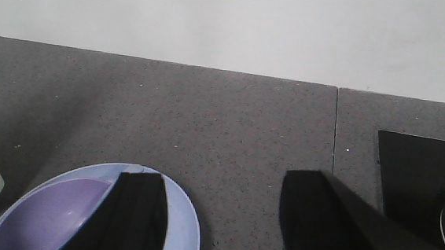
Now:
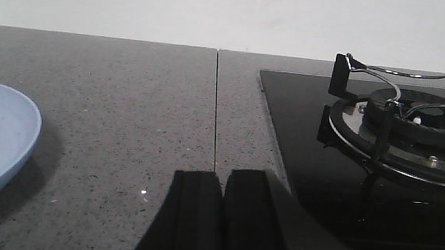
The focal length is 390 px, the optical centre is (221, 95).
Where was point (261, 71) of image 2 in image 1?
[380, 131]
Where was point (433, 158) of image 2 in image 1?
out of view
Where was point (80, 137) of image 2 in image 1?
[223, 224]
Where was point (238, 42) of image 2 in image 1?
[359, 82]
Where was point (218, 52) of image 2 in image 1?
[338, 93]
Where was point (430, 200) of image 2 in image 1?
out of view
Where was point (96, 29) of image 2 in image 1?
[227, 65]
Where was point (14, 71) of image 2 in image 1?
[169, 131]
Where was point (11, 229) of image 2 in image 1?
out of view
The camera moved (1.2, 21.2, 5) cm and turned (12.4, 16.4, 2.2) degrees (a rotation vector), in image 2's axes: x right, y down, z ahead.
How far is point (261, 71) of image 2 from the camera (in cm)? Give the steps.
Same point in image 1: (380, 131)
Lens distortion: small
With the camera's turn undone = (380, 131) rotated by (-12.4, -16.4, -2.2) degrees = (267, 210)
Shift in y = 210 − 71 = 139 px
Pixels from centre = 210 − 95 = 115 px
Depth = (focal length × move down − pixels from centre × move ahead) / shift = (390 × 21.2 − 115 × 5) / 139 = (8268 − 575) / 139 = 7693 / 139 = 55.3 cm
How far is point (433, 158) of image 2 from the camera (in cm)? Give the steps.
Same point in image 1: out of view, so can't triangulate
Depth ≈ 34.8 cm
